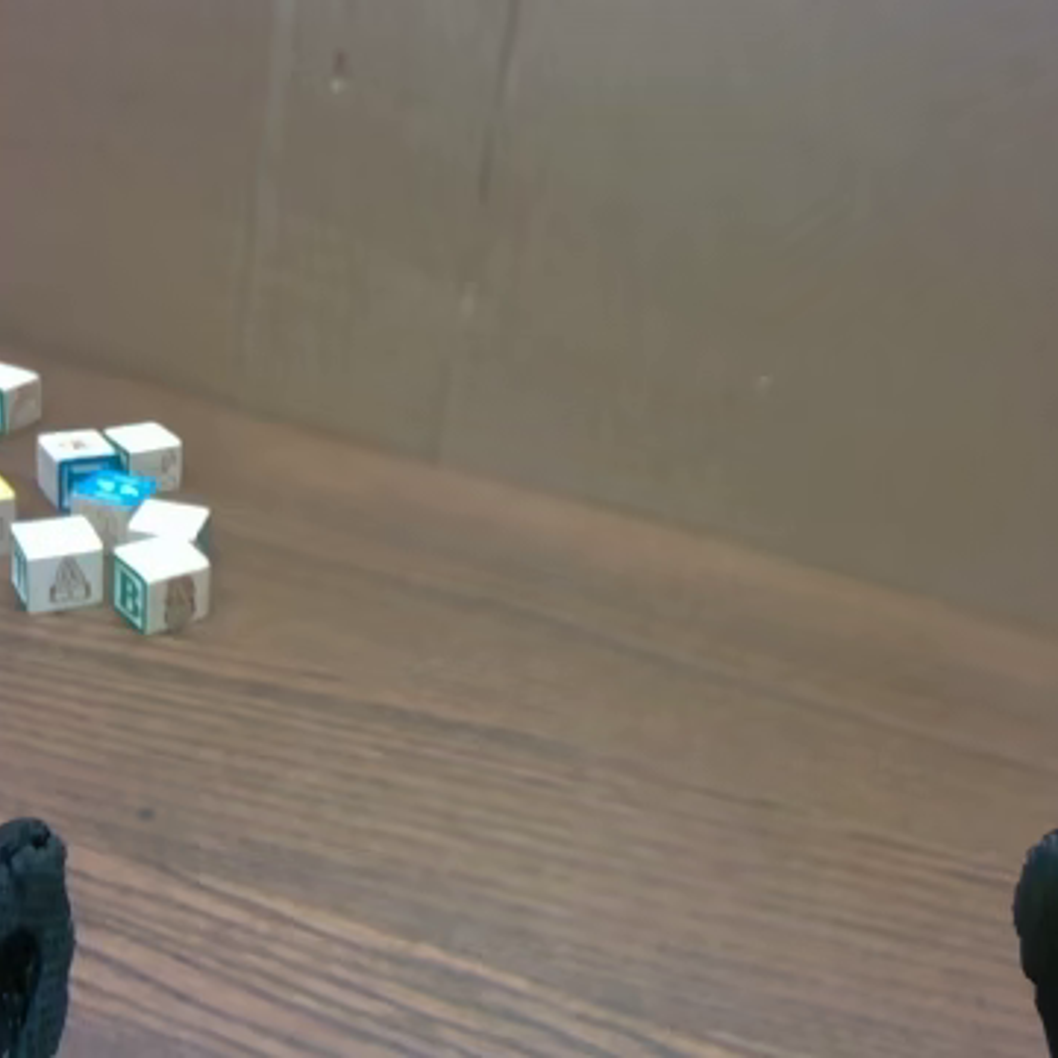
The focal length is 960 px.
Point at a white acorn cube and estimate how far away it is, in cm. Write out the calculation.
Location: (54, 542)
Opposite edges: (52, 517), (62, 611)
Size in the image = sqrt((62 - 52)**2 + (611 - 517)**2) = 95 px
Actual size ~ 4.1 cm
Distance = focal length * actual size / size in the image = 960 * 4.1 / 95 = 41.4 cm
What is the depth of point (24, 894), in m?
0.084
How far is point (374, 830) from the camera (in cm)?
34.2
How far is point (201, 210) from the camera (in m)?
0.614
